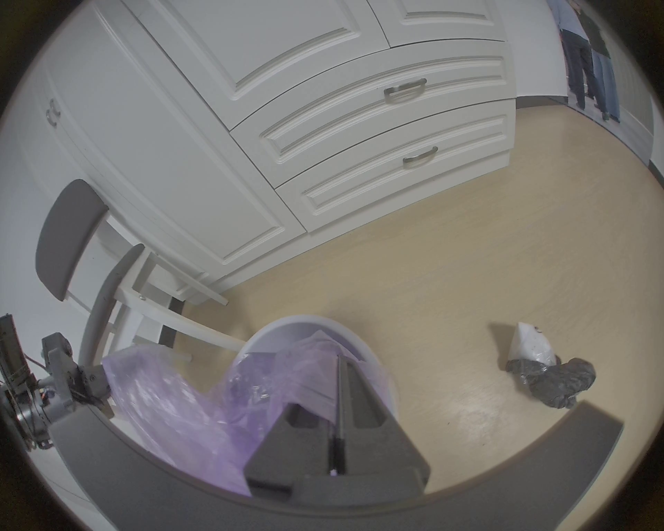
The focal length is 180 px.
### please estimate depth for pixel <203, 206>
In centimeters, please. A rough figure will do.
44 centimeters

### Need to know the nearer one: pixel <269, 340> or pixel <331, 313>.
Pixel <269, 340>

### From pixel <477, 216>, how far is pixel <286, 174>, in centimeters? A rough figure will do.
54 centimeters

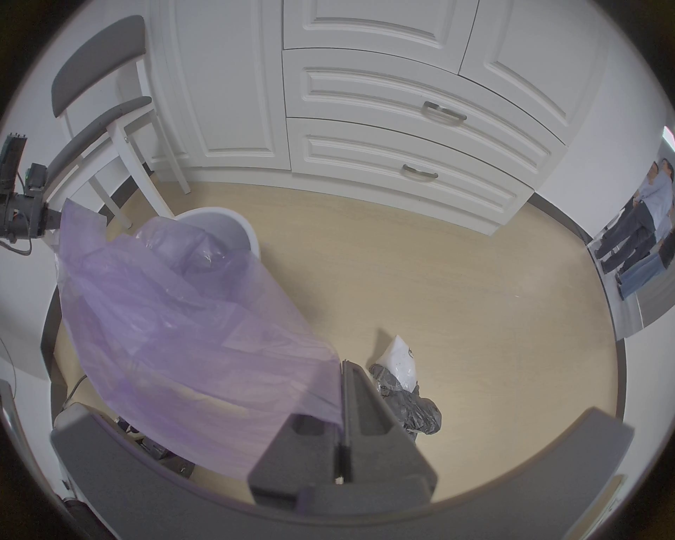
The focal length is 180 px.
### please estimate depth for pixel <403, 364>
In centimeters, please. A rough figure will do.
30 centimeters

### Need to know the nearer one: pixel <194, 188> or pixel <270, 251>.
Pixel <270, 251>

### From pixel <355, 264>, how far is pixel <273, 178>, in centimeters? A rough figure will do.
44 centimeters

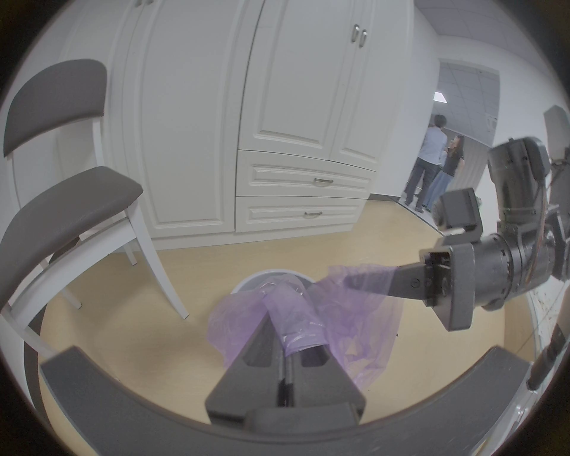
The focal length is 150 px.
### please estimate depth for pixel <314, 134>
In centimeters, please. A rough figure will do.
56 centimeters

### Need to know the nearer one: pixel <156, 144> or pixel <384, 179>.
Pixel <156, 144>

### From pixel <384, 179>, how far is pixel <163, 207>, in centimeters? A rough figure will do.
217 centimeters

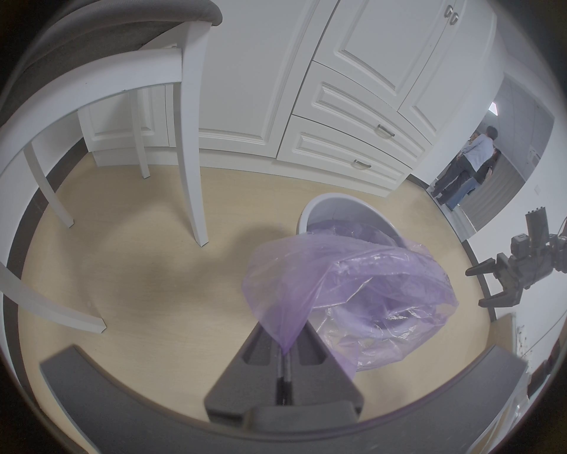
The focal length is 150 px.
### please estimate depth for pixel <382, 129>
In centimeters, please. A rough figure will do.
49 centimeters

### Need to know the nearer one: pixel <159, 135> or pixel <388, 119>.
Pixel <159, 135>

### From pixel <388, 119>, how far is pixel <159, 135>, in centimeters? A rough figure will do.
86 centimeters

